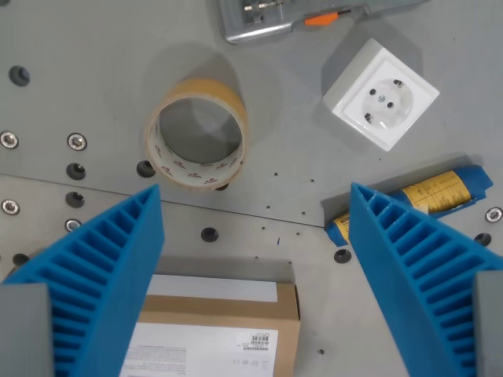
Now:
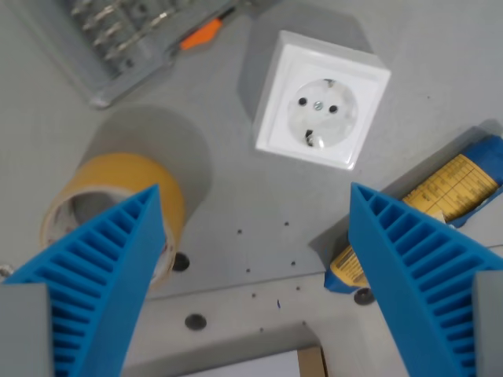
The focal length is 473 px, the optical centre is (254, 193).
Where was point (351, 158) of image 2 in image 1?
[391, 143]
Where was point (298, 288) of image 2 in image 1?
[298, 234]
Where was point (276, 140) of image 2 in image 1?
[348, 111]
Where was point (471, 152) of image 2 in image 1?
[459, 171]
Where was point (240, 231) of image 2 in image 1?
[276, 174]
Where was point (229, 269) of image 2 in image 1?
[255, 201]
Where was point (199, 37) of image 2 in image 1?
[320, 20]
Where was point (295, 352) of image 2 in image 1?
[274, 283]
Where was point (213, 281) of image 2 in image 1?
[238, 207]
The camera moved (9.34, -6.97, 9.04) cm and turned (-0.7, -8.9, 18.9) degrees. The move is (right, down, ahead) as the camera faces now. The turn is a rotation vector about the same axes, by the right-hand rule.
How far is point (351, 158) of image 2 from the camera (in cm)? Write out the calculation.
Same point in image 1: (391, 143)
Lens distortion: small
With the camera's turn undone = (391, 143) rotated by (0.7, 8.9, -18.9) degrees = (447, 78)
Parallax in x = 447 - 351 = 96 px
Pixels from centre = 447 - 254 = 193 px
Depth = (focal length · move right - pixels from centre · move ahead) / parallax = (473 · 9.34 - 193 · 9.04) / 96 = (4417.82 - 1744.72) / 96 = 2673.1 / 96 = 27.8 cm
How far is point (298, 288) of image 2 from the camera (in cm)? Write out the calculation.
Same point in image 1: (298, 234)
Lens distortion: small
With the camera's turn undone = (298, 234) rotated by (0.7, 8.9, -18.9) degrees = (383, 200)
Parallax in y = 200 - 288 = -88 px
Pixels from centre = 200 - 193 = 7 px
Depth = (focal length · move down - pixels from centre · move ahead) / parallax = (473 · (-6.97) - 7 · 9.04) / (-88) = (-3296.81 - 63.28) / (-88) = -3360.09 / (-88) = 38.2 cm
